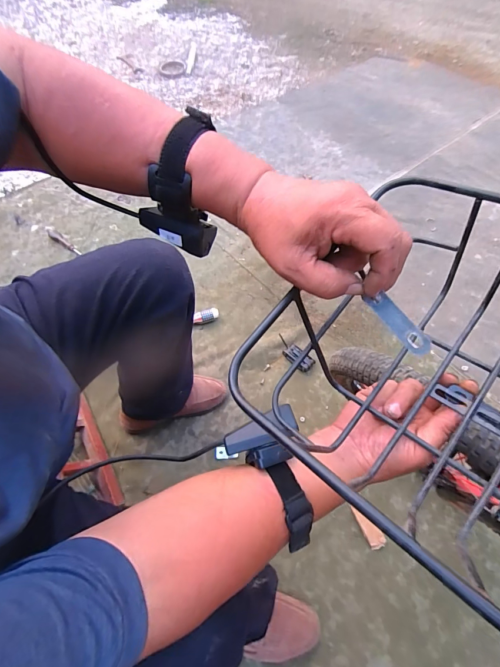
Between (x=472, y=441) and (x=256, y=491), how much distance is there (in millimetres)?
261

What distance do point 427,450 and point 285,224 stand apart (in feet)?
0.764

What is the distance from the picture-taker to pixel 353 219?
22.2cm

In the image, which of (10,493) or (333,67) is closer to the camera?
(10,493)

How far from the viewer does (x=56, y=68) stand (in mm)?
245

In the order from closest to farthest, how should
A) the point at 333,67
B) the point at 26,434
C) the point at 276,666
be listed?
the point at 26,434 → the point at 276,666 → the point at 333,67

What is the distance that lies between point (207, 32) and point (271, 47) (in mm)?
470

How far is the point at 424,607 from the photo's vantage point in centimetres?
67.0

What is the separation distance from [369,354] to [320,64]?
216.6 centimetres

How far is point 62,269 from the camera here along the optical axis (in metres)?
0.495

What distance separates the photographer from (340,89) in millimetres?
1730

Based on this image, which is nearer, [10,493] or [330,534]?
[10,493]

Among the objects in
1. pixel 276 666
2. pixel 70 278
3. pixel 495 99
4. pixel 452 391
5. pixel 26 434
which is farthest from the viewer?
pixel 495 99

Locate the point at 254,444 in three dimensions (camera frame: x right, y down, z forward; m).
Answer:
(0.004, 0.100, 0.310)

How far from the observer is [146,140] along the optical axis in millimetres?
261

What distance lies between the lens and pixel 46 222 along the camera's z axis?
3.956ft

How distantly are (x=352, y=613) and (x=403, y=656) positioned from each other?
111 mm

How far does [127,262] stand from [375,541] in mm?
732

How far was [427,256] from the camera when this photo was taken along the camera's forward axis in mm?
1159

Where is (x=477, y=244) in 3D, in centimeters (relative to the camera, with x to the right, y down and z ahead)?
(84.5, -33.0, 123.8)

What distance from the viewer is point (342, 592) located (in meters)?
0.684

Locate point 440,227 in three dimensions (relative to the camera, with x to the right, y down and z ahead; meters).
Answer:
(0.706, -0.394, 1.240)

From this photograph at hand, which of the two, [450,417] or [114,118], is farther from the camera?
[450,417]
